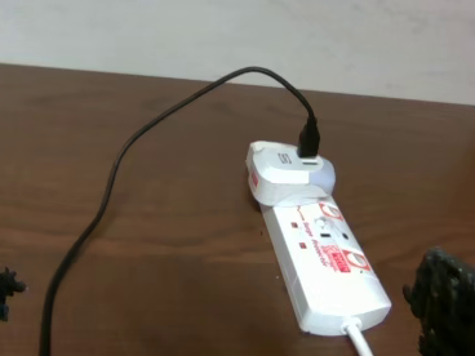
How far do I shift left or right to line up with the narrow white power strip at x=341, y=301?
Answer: 95 mm right
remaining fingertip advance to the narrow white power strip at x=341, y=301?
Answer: 135 mm
